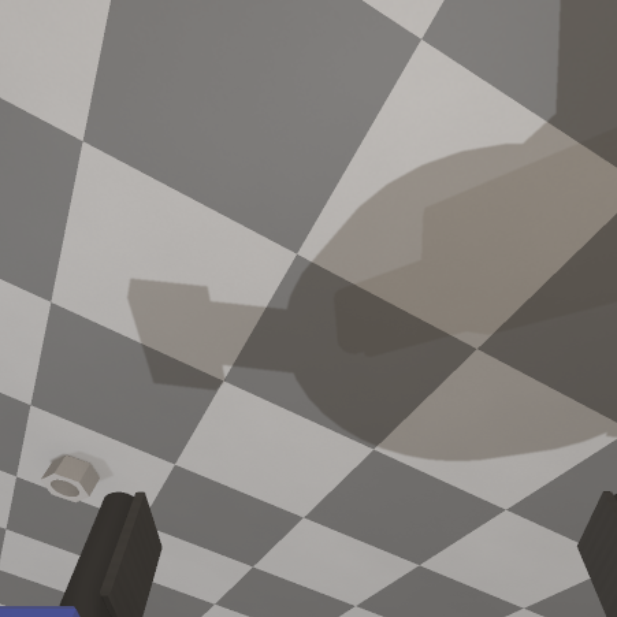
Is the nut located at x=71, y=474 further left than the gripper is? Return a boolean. True
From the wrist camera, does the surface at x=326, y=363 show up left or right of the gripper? Left.
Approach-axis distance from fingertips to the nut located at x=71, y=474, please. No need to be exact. Approximately 5 cm.
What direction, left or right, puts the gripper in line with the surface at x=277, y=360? Left.
